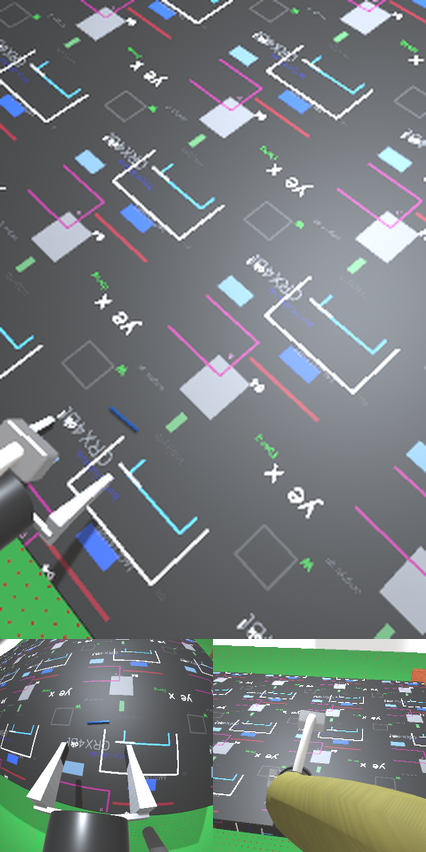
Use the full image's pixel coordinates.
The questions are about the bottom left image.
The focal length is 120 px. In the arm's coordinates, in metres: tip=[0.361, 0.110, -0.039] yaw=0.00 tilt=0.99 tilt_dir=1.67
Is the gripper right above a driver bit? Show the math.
Driver bit: pixel (98, 722)
Where the gripper would land, going straight down: (101, 753)
Error right in the image ≈ -0.008 m
Error up in the image ≈ 0.058 m
Image right, in the arm's axes = (cos(yaw), sin(yaw)) = (cos(0.00), sin(0.00)) = (1.000, 0.000)
Image up, in the arm's axes = (-sin(yaw), cos(yaw)) = (0.000, 1.000)
Move = error right · image right + error up · image up = -0.008 · (1.000, 0.000) + 0.058 · (0.000, 1.000) = (-0.008, 0.058) m
Target = tip + move = (0.361, 0.110) + (-0.008, 0.058) = (0.353, 0.168) m
Distance to move = √((-0.008)² + 0.058²) = 0.059 m
Lined up (within 0.02 m)? 0.059 ≥ 0.02, so no
